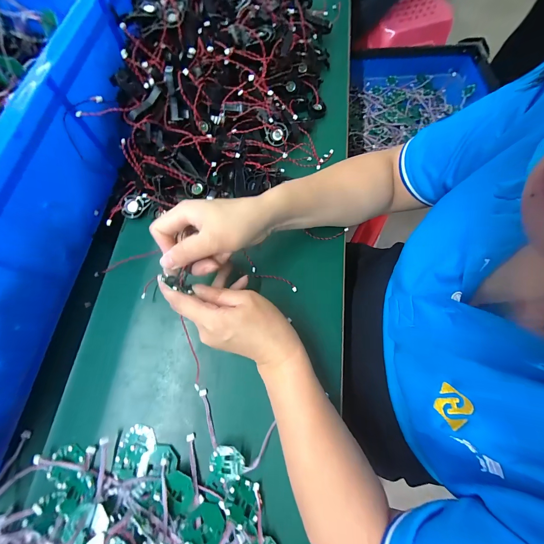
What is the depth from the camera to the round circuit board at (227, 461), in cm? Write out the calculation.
Edges: (226, 445), (226, 482)
Physical span parallel to the image plane: about 3.6 cm
Span in pixels = 482 - 445 = 37 px
Focal length: about 260 px
Distance = focal length * physical span / span in pixels = 260 * 3.6 / 37 = 25.3 cm
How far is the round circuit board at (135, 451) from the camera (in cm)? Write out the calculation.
Edges: (143, 425), (124, 479)
Physical span parallel to the image plane: about 5.8 cm
Span in pixels = sqrt((143 - 124)^2 + (479 - 425)^2) = 57 px
Distance = focal length * physical span / span in pixels = 260 * 5.8 / 57 = 26.5 cm
